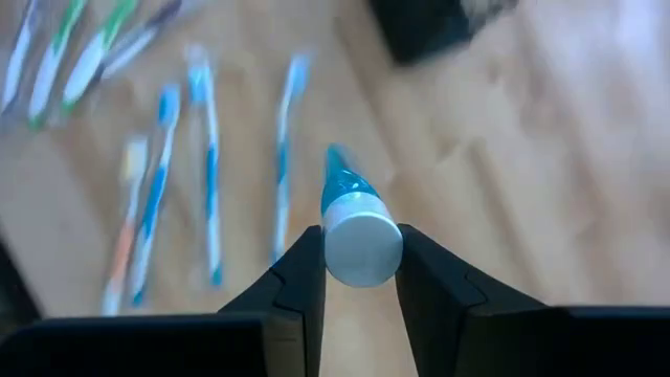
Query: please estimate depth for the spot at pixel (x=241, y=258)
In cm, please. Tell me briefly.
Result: Measured from the camera, the spot at pixel (x=241, y=258) is 30.4 cm away.
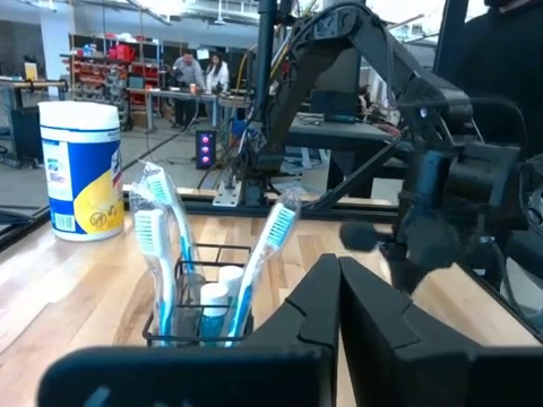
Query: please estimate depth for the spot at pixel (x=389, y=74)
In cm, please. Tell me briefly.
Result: Measured from the camera, the spot at pixel (x=389, y=74) is 43.7 cm away.
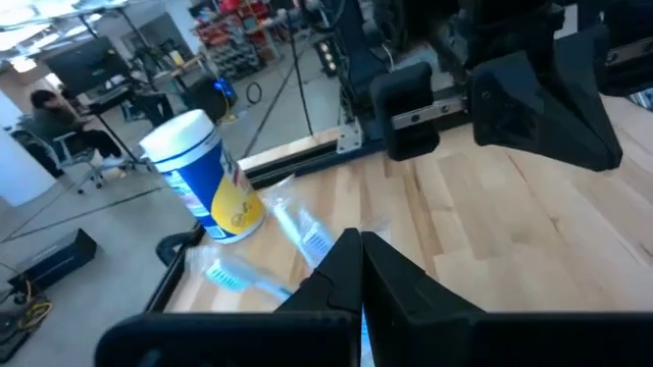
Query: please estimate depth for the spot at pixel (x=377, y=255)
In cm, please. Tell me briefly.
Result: Measured from the camera, the spot at pixel (x=377, y=255) is 8.7 cm away.
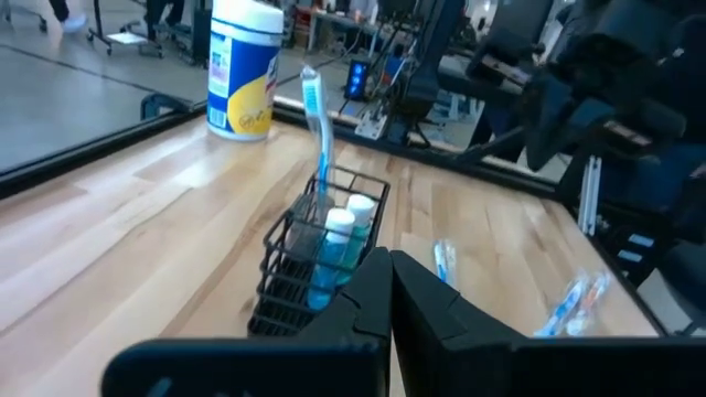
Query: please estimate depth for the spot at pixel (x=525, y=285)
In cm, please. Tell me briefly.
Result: Measured from the camera, the spot at pixel (x=525, y=285) is 47.9 cm away.
